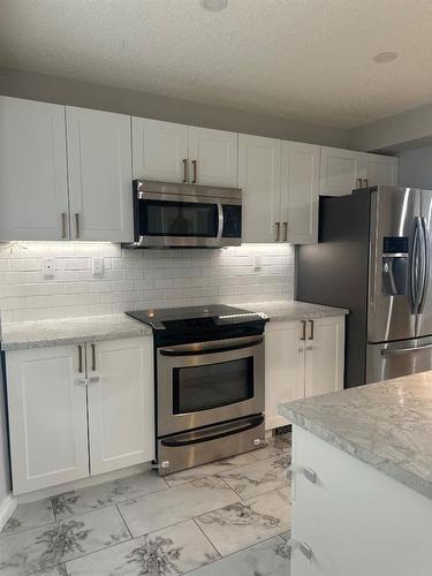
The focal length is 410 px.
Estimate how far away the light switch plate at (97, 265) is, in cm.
294.1
